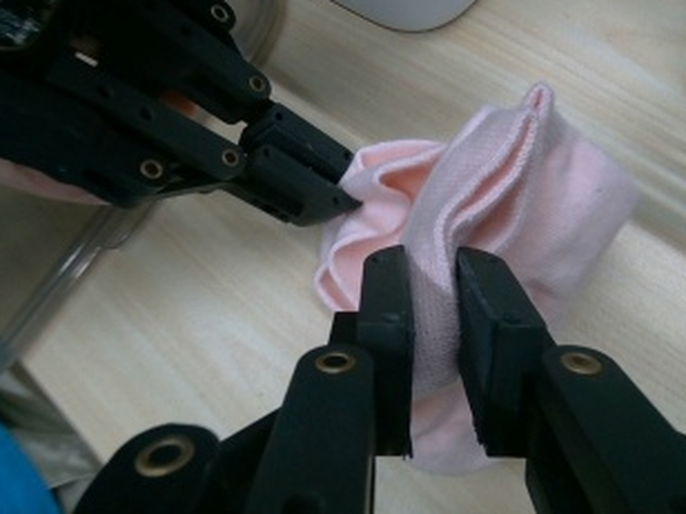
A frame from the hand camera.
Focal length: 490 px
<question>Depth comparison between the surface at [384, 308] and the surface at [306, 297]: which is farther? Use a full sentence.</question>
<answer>Checking the surface at [384, 308] against the surface at [306, 297], the farther from the camera turns out to be the surface at [306, 297].</answer>
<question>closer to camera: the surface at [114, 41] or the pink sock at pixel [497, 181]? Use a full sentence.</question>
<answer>In this photo, of the surface at [114, 41] and the pink sock at pixel [497, 181], the one closer to the camera is the pink sock at pixel [497, 181].</answer>
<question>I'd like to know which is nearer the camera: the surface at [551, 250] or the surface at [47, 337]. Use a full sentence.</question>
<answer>Between the surface at [47, 337] and the surface at [551, 250], the nearer to the camera turns out to be the surface at [551, 250].</answer>
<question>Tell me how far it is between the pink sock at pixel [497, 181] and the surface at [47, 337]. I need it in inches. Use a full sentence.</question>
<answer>The segment joining the pink sock at pixel [497, 181] and the surface at [47, 337] has a length of 7.7 inches.</answer>
